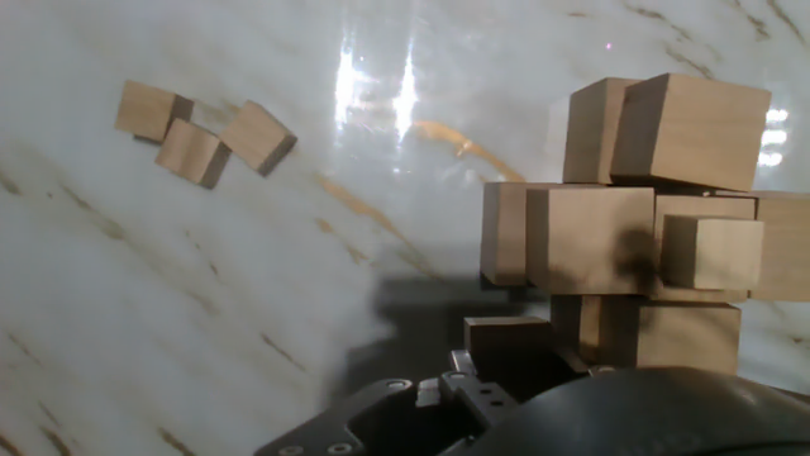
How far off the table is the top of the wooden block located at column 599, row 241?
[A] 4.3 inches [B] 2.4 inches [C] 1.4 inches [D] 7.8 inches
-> A
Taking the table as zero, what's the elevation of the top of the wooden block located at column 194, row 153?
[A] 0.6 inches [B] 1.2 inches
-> B
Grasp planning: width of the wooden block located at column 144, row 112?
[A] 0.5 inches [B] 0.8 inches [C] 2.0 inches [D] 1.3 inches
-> D
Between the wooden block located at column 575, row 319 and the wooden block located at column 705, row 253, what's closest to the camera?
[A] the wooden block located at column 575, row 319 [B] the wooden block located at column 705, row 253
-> B
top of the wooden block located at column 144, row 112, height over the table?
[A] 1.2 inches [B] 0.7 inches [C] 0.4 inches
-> A
